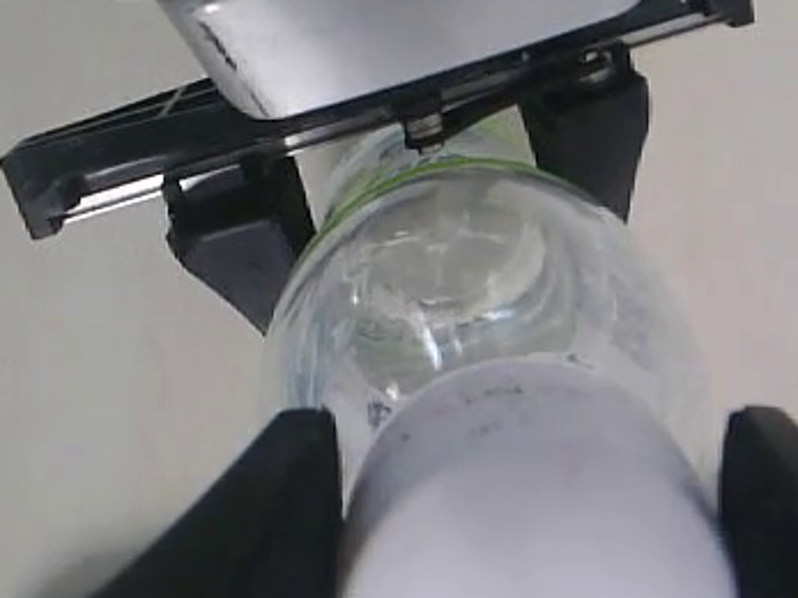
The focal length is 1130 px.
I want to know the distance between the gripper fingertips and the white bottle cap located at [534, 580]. Close to 2.2 cm.
